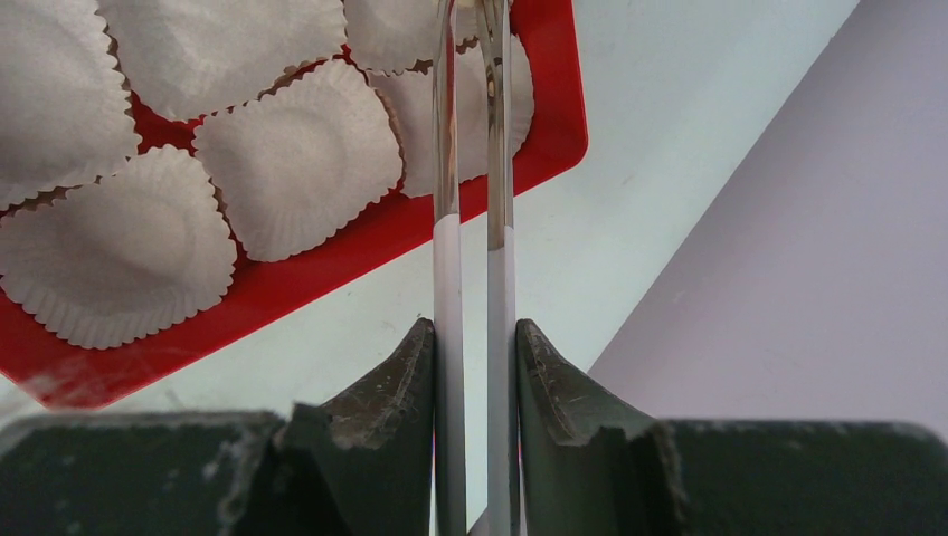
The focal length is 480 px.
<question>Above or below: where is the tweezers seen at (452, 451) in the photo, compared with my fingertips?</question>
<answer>Below</answer>
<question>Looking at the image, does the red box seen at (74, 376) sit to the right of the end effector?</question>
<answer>No</answer>
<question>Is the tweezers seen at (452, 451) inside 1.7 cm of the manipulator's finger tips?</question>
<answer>No</answer>
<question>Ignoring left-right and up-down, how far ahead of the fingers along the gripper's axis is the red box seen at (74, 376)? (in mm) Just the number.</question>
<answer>5</answer>
